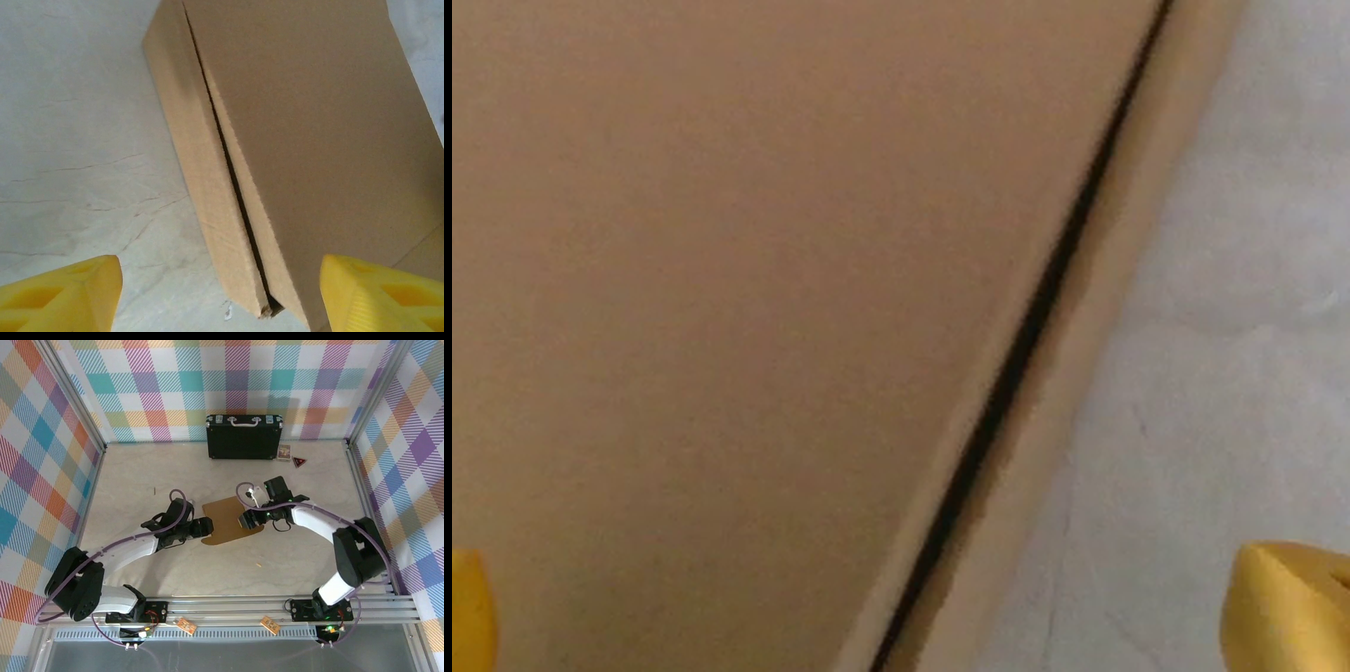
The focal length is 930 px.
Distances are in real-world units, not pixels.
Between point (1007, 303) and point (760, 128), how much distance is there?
39 mm

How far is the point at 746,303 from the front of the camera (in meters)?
0.112

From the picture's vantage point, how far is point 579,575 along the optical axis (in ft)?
0.354

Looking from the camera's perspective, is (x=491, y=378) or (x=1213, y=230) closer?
(x=491, y=378)

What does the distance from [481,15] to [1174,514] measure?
13.5 centimetres

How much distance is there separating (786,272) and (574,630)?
0.156 feet

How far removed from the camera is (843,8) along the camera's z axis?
0.118m

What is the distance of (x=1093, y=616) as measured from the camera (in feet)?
0.534

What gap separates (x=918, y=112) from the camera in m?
0.113

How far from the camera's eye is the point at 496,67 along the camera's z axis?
126 mm

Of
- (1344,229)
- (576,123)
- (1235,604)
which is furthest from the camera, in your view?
(1344,229)

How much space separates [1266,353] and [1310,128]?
3.9 cm

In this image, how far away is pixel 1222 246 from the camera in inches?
6.36

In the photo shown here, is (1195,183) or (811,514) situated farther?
(1195,183)

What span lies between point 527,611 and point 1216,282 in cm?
11.8

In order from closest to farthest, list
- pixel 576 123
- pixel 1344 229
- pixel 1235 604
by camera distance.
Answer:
pixel 1235 604
pixel 576 123
pixel 1344 229

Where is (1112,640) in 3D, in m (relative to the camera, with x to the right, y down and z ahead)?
(0.035, 0.050, 0.162)

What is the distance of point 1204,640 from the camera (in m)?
0.158

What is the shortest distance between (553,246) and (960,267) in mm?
53

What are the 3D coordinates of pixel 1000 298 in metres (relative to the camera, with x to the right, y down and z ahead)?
(0.011, -0.004, 0.106)

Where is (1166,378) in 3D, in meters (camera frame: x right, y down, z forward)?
(0.045, 0.007, 0.162)

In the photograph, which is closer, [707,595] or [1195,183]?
[707,595]

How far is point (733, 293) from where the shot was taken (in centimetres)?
11.2
